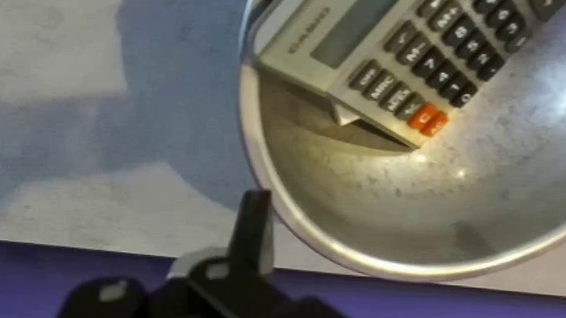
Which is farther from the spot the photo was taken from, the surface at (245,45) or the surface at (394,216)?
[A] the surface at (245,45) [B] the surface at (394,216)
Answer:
B
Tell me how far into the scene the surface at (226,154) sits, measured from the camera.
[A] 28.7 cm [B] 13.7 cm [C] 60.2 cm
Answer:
A
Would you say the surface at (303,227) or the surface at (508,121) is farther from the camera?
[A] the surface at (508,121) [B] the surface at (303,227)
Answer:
A
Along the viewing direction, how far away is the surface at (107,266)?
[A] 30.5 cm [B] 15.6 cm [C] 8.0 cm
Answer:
A
